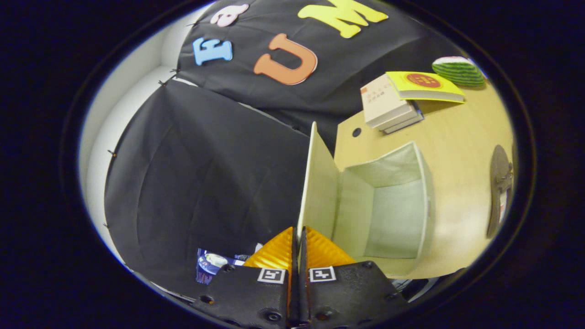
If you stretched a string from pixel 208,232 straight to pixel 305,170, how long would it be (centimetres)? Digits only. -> 82.4
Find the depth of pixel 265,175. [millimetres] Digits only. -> 951
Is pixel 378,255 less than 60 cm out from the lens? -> yes
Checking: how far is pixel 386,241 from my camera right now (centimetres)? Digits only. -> 30.7
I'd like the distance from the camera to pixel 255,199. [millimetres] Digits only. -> 918
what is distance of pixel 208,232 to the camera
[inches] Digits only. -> 29.2
